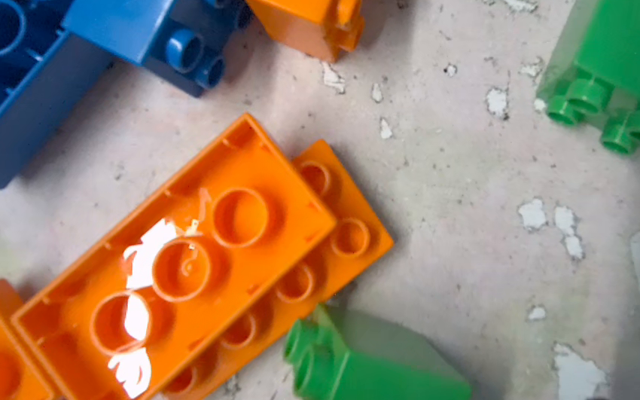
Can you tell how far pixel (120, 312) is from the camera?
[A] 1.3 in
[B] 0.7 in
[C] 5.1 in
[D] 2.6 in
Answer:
C
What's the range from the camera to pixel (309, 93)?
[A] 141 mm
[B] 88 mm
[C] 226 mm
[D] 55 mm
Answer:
A
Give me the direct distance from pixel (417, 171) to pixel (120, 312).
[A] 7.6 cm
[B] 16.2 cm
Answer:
A
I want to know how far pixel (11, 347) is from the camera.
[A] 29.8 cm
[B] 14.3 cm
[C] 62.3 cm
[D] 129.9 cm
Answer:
B
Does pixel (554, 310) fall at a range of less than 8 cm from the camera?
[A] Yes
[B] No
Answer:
B
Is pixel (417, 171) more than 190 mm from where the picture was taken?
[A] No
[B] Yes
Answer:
A
